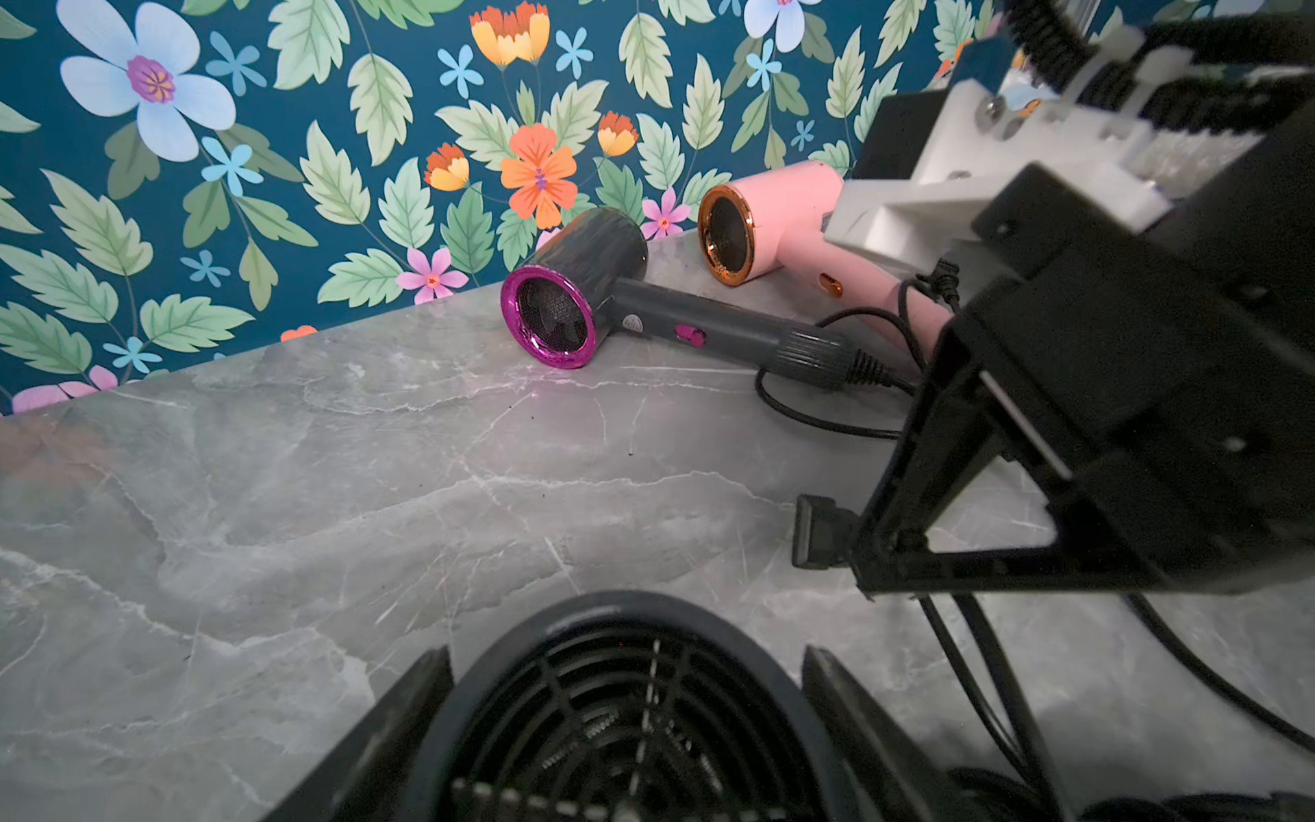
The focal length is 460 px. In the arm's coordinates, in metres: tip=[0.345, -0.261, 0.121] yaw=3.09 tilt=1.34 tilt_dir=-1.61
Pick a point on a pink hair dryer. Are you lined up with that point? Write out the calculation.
Pink hair dryer: at (760, 215)
Where the gripper would land if lowered vertically: (656, 809)
Gap right in the picture ≈ 0.094 m
Gap up in the picture ≈ 0.323 m
Picture right, in the arm's axes = (cos(yaw), sin(yaw)) = (cos(3.09), sin(3.09)) = (-0.999, 0.052)
Picture up, in the arm's axes = (-sin(yaw), cos(yaw)) = (-0.052, -0.999)
Move = gap right × picture right + gap up × picture up = 0.094 × (-0.999, 0.052) + 0.323 × (-0.052, -0.999) = (-0.111, -0.318) m
New position = tip + move = (0.345, -0.261) + (-0.111, -0.318) = (0.234, -0.579) m
Distance to move = √((-0.111)² + (-0.318)²) = 0.337 m
Lined up (within 0.02 m)? 0.337 ≥ 0.02, so no
